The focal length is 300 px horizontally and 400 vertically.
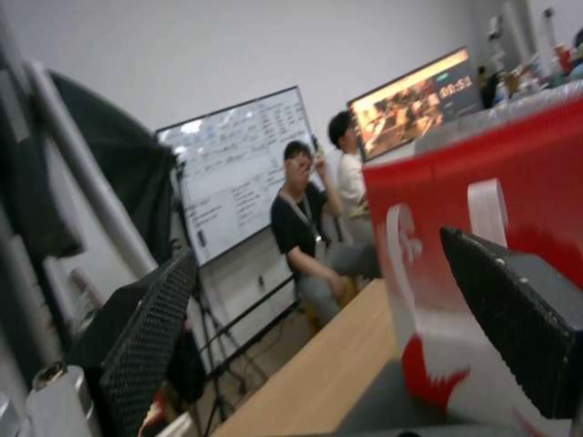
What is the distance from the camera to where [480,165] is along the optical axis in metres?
0.272

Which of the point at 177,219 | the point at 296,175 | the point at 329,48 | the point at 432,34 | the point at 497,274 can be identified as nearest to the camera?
the point at 497,274

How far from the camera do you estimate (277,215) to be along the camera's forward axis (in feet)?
6.547

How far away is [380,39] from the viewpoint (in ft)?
12.424

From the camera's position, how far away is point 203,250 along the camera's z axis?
2483 mm

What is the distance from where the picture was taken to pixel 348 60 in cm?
351.1

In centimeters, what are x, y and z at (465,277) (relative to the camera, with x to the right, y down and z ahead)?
(6.3, 1.5, 10.5)

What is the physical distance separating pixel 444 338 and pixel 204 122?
99.23 inches

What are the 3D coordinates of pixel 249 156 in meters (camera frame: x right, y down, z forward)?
(-0.379, -0.450, 2.785)

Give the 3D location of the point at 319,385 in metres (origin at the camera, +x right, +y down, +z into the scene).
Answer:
(0.061, 0.255, 0.608)

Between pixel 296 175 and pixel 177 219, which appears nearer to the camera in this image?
pixel 296 175

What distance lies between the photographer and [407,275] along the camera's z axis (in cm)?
39.4

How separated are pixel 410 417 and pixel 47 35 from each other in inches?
113.11

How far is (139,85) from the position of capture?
7.892ft

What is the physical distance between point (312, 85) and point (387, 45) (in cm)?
133.7

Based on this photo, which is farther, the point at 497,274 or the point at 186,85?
the point at 186,85

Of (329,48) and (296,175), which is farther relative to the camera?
(329,48)

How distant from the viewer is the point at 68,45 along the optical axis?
2196mm

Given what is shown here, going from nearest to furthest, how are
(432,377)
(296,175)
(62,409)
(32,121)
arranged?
(62,409)
(432,377)
(32,121)
(296,175)

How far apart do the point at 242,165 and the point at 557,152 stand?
2618 millimetres

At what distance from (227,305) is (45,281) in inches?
73.38

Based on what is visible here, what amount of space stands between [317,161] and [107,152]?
51.87 inches

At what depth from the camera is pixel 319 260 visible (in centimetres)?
203.4
